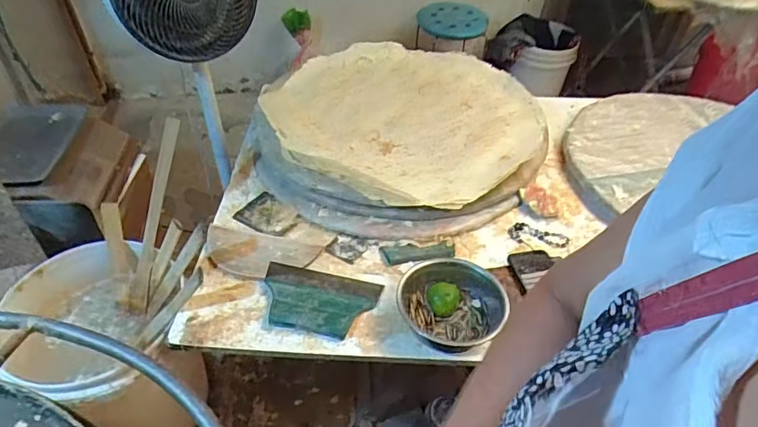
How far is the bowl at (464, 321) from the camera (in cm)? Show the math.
Edge pixels: (396, 303), (509, 303)
Physical size ≈ 17.8 cm
Apparent size = 509 - 396 = 113 px
Focal length ≈ 510 px
Depth = focal length · physical size / apparent size = 510 · 17.8 / 113 = 80.3 cm
